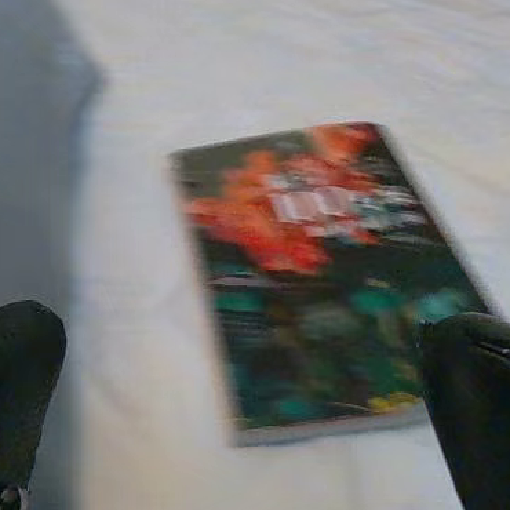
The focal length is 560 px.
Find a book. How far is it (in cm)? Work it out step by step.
Position in the image: (327, 261)
Edges: (210, 307), (450, 250)
Span in the image = sqrt((450 - 210)^2 + (307 - 250)^2) = 247 px
Physical span ≈ 13.9 cm
Depth = focal length * physical span / span in the image = 560 * 13.9 / 247 = 31.5 cm
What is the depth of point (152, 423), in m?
0.266
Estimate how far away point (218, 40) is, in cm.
49.5
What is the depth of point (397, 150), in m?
0.364
